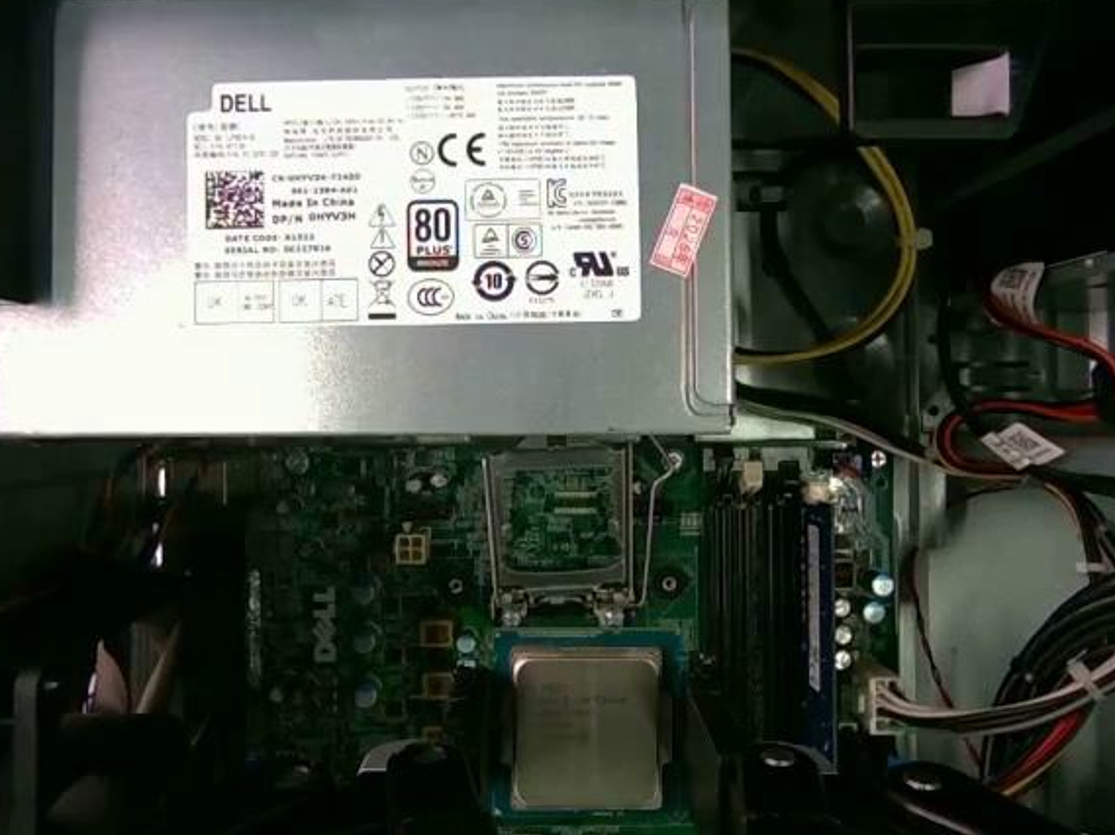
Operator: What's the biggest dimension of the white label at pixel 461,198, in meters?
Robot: 0.077m
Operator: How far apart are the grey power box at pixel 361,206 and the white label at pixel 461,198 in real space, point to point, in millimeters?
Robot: 17mm
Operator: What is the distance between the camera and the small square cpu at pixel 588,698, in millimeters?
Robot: 152mm
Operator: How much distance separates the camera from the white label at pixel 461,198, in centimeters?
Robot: 13.3cm
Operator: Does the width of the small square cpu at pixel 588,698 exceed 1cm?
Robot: yes
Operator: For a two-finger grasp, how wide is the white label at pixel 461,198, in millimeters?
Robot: 42mm
